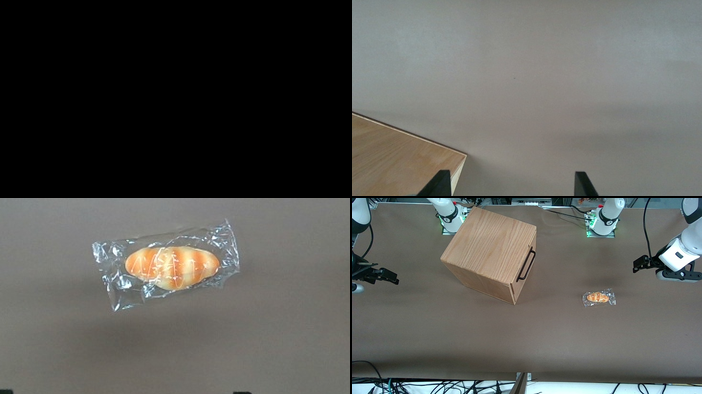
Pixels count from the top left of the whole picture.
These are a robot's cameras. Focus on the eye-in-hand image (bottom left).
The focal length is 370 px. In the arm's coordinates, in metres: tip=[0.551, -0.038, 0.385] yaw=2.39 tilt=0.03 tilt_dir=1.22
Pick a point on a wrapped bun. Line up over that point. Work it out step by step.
Wrapped bun: pixel (171, 267)
Spot straight below the gripper: (134, 246)
Offset right in the picture: about 0.050 m
Offset up in the picture: about -0.027 m
Picture right, in the arm's axes = (cos(yaw), sin(yaw)) = (cos(2.39), sin(2.39)) = (-0.731, 0.683)
Picture up, in the arm's axes = (-sin(yaw), cos(yaw)) = (-0.683, -0.731)
Move = offset right * picture right + offset up * picture up = 0.050 * (-0.731, 0.683) + (-0.027) * (-0.683, -0.731) = (-0.018, 0.054) m
New position = tip + move = (0.551, -0.038) + (-0.018, 0.054) = (0.533, 0.016) m
Length of the move = sqrt((-0.018)^2 + 0.054^2) = 0.057 m
Lined up before the move (within 0.02 m)? 0.057 >= 0.02, so no
